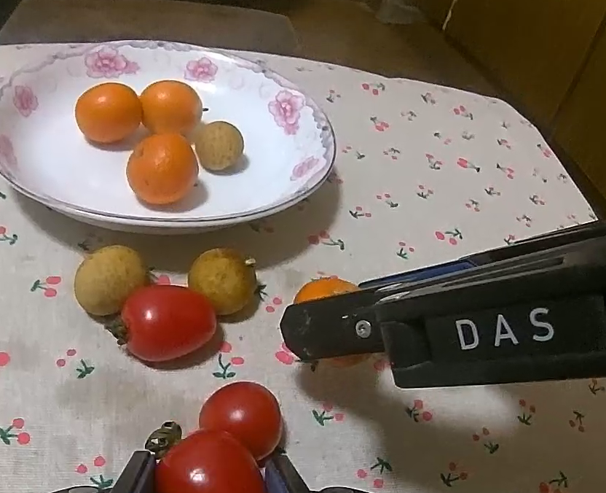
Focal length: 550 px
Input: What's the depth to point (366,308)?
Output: Maybe 0.154m.
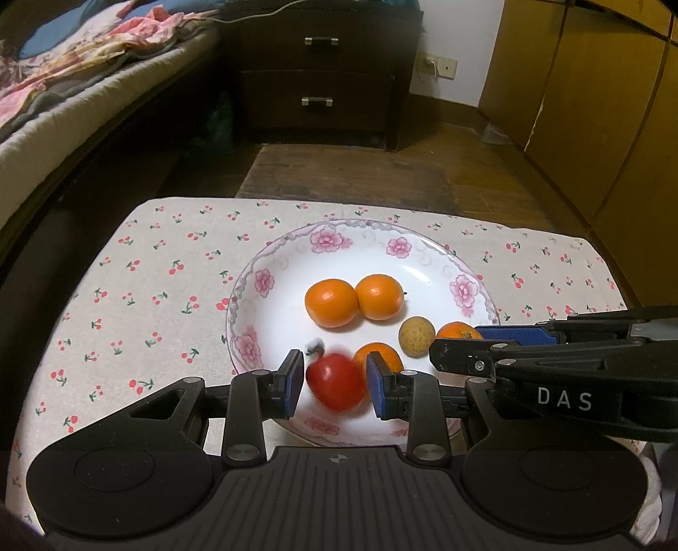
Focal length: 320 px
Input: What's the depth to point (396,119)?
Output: Maybe 0.904m.
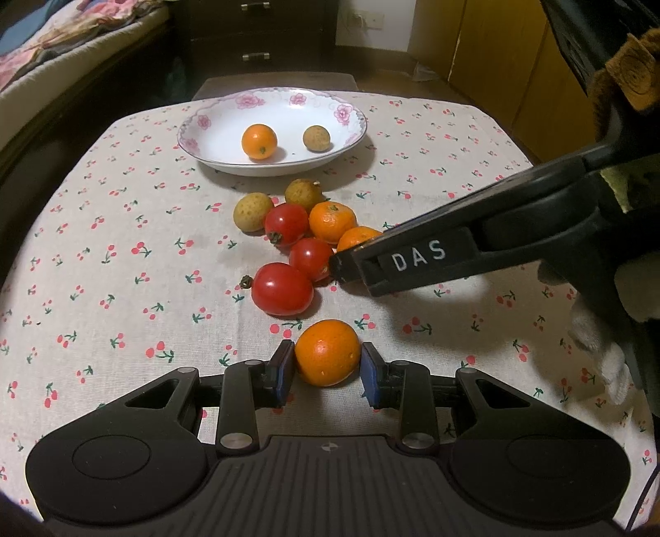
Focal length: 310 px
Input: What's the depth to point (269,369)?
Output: Maybe 0.113m.
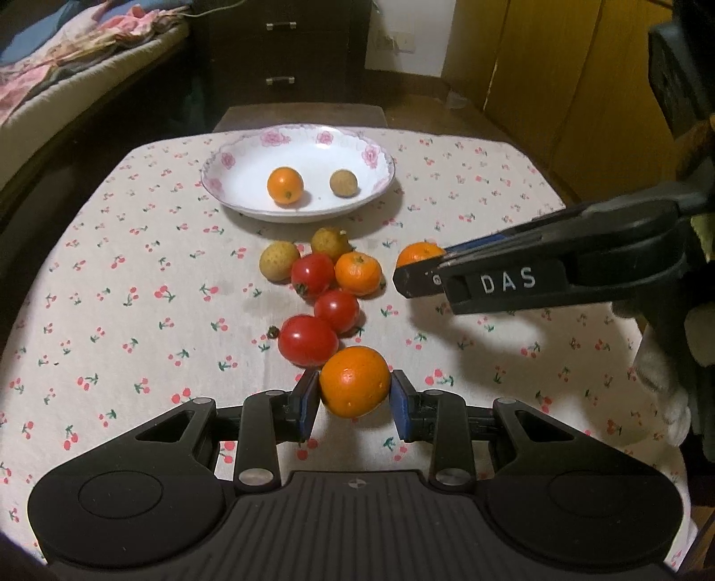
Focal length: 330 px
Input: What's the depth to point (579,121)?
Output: Maybe 0.625m.
